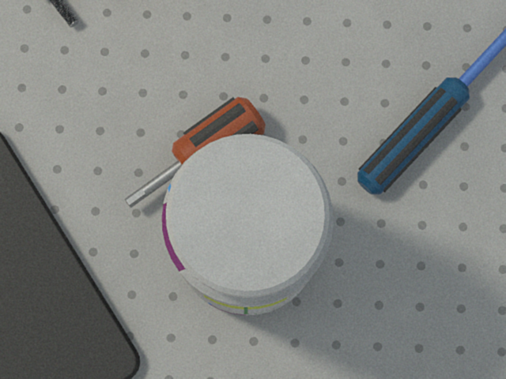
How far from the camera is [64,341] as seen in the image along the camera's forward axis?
63.9 cm

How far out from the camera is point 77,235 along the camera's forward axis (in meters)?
0.65

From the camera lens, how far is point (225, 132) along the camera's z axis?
0.64m

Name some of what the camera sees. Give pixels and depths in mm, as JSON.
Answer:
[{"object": "screwdriver", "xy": [422, 125], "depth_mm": 645}]

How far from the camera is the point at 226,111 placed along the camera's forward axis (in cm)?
64.1

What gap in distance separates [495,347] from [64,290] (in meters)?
0.21

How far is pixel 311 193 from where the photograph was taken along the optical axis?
51.8 cm

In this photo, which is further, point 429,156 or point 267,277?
point 429,156

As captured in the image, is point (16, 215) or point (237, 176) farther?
point (16, 215)

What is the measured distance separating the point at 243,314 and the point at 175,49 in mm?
140

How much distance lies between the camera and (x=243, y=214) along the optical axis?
0.52 meters

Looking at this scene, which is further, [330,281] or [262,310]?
[330,281]

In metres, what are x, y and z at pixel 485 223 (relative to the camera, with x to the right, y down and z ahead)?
(0.116, 0.017, 0.656)

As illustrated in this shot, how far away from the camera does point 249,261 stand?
514 mm

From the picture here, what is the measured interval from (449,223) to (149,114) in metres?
0.16

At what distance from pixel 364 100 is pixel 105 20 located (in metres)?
0.14

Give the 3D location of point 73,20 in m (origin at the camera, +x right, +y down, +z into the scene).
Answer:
(-0.090, -0.085, 0.661)

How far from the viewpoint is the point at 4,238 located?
64.5 centimetres
